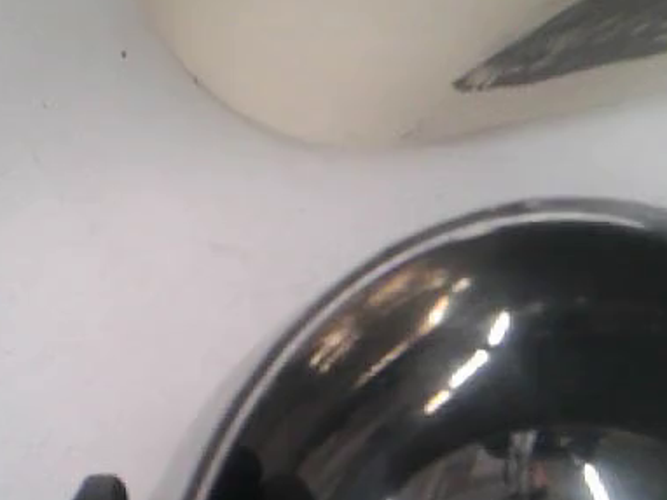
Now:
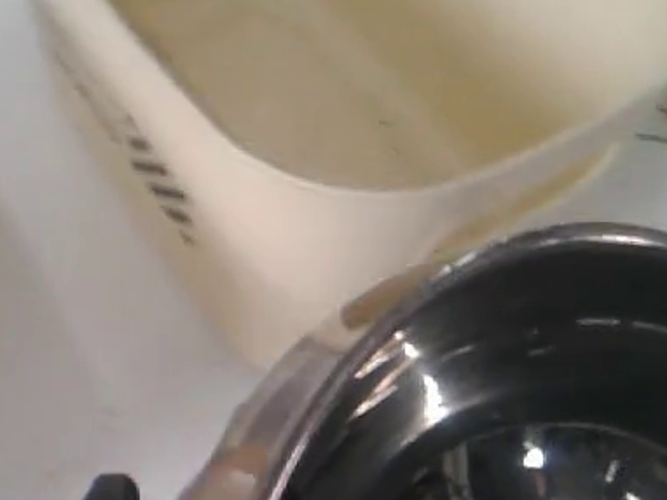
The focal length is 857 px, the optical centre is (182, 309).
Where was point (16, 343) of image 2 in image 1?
out of view
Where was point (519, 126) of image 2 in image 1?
out of view
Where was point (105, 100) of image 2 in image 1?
out of view
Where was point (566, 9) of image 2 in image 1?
out of view
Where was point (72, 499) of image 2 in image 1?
out of view
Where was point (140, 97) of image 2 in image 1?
out of view
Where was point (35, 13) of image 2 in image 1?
out of view
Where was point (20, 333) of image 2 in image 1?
out of view
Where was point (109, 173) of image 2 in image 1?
out of view
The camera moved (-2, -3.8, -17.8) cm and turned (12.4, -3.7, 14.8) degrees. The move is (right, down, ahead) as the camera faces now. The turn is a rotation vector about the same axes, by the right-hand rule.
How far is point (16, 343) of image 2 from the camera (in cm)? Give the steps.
Same point in image 1: out of view, so can't triangulate
Depth ≈ 36.6 cm
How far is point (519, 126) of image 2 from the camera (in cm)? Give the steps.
Same point in image 1: out of view, so can't triangulate
Depth ≈ 36.7 cm
